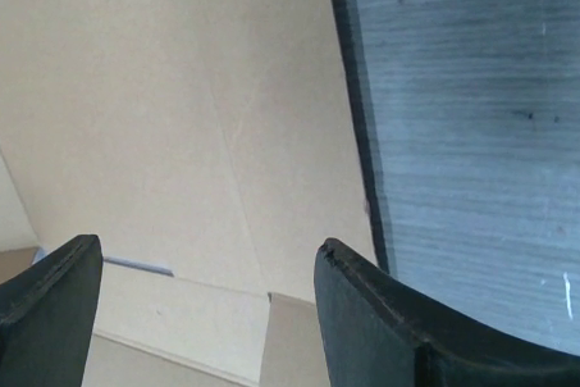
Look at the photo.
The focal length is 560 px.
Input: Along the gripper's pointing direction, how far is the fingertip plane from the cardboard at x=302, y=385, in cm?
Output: 1.2
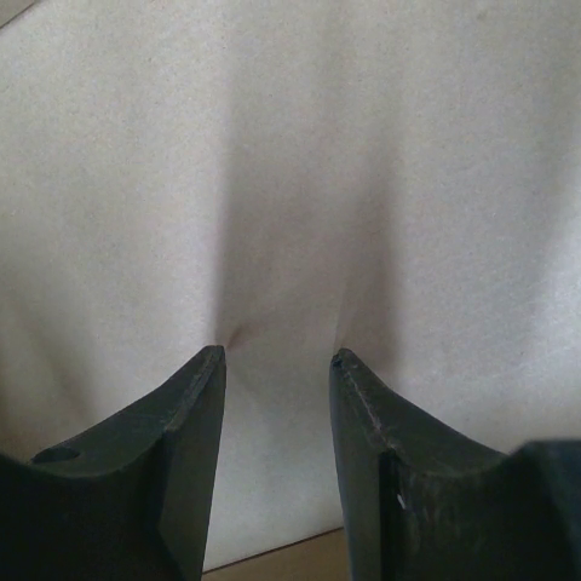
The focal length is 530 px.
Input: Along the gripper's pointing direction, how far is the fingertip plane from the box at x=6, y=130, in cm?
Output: 5.5
